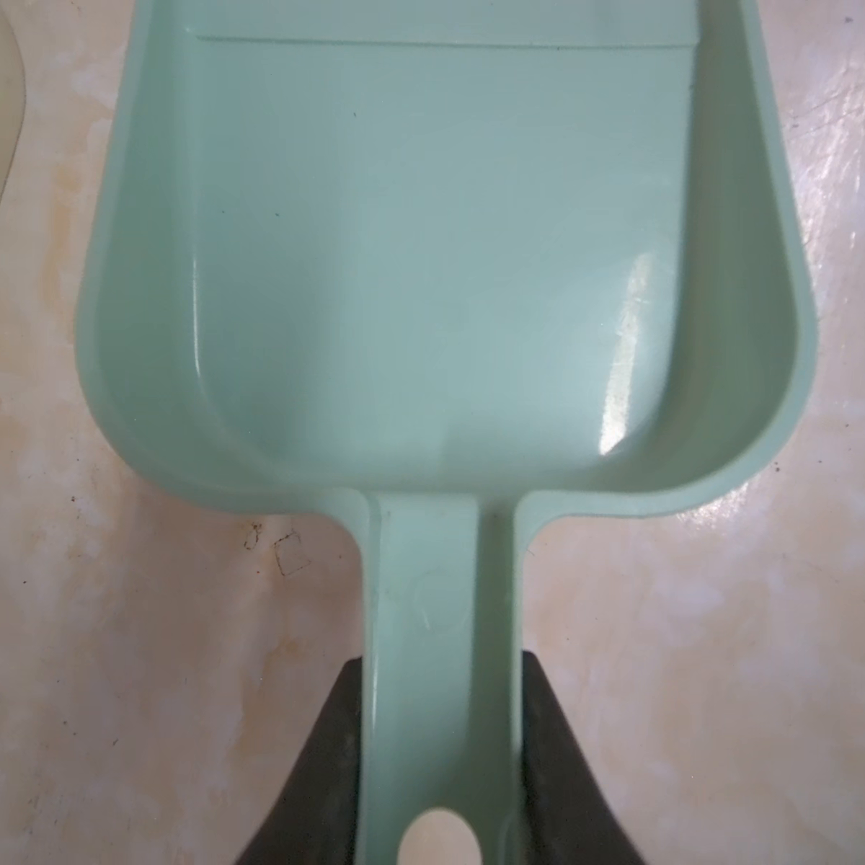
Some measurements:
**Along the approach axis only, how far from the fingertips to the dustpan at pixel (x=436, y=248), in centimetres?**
6.6 cm in the pointing direction.

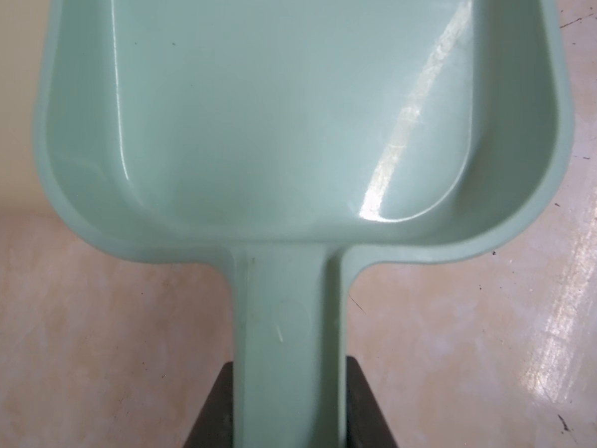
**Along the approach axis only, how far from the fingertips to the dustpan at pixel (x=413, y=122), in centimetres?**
4.4 cm in the pointing direction.

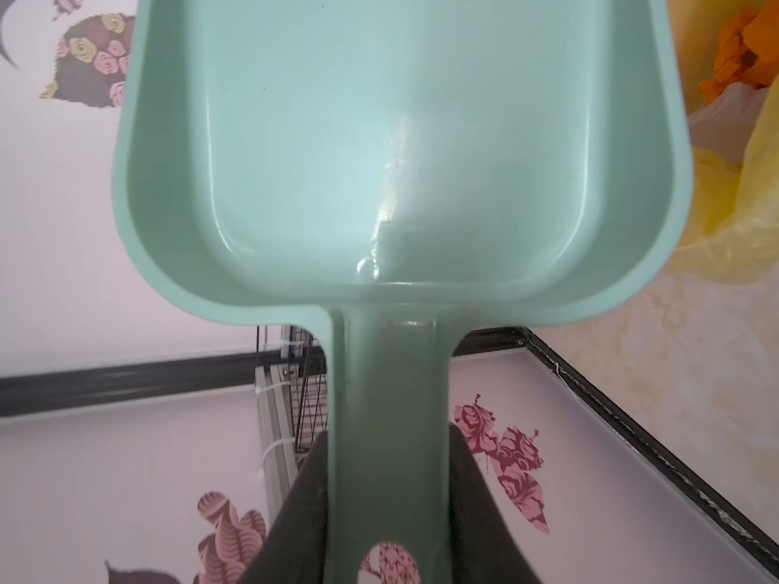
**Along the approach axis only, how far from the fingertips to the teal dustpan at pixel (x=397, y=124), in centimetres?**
5.8 cm in the pointing direction.

